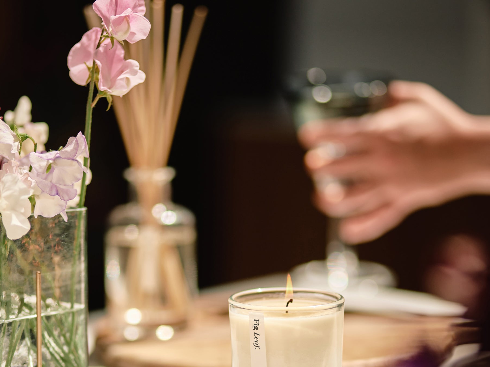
<question>I want to know how far the lit candle in glass jar seen at (286, 365) is from the round wooden tray seen at (213, 345). Report lengths in centimetres.</question>
<answer>25.6 centimetres.</answer>
<question>please estimate depth for the lit candle in glass jar
Report lengths in centimetres.</question>
<answer>65.4 centimetres.</answer>
<question>I want to know how far the green flower stem seen at (87, 130) is from the camera. Report lengths in centimetres.</question>
<answer>68.0 centimetres.</answer>
